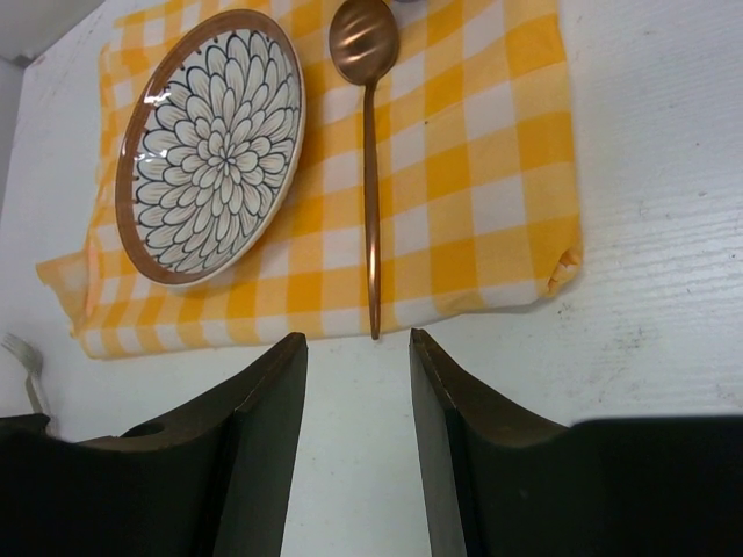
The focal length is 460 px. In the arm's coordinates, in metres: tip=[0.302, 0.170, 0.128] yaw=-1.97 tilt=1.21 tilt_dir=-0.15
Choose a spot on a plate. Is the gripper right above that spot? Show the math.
Plate: at (211, 144)
Going straight down, the gripper lands at: (477, 363)
Gap right in the image ≈ -0.198 m
Gap up in the image ≈ 0.181 m
Image right, in the arm's axes = (cos(yaw), sin(yaw)) = (cos(-1.97), sin(-1.97)) = (-0.389, -0.921)
Image up, in the arm's axes = (-sin(yaw), cos(yaw)) = (0.921, -0.389)
Move = gap right * image right + gap up * image up = -0.198 * (-0.389, -0.921) + 0.181 * (0.921, -0.389) = (0.244, 0.112) m
Target = tip + move = (0.302, 0.170) + (0.244, 0.112) = (0.546, 0.282) m
Length of the move = sqrt(0.244^2 + 0.112^2) = 0.268 m
Lined up (within 0.02 m)? 0.268 >= 0.02, so no
